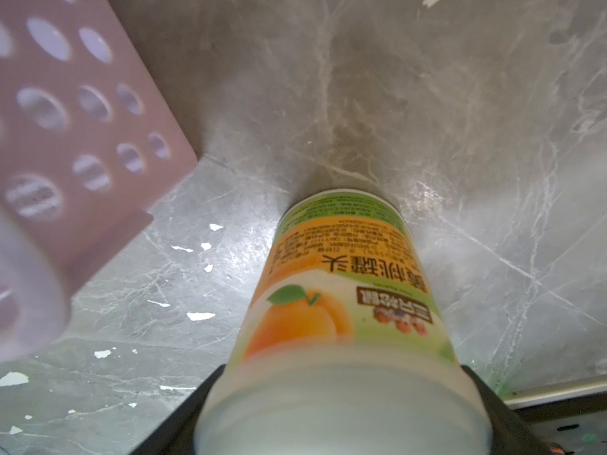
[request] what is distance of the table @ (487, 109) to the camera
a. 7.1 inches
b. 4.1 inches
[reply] b. 4.1 inches
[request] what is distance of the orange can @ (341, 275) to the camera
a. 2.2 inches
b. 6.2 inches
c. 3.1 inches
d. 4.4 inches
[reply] c. 3.1 inches
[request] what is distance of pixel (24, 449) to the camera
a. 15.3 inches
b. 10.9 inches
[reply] b. 10.9 inches
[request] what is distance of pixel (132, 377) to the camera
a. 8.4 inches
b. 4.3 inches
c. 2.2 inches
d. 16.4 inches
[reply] a. 8.4 inches
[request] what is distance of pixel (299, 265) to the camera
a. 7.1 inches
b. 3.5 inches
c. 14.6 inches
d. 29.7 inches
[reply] b. 3.5 inches
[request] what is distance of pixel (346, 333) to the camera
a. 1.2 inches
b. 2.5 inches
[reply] b. 2.5 inches
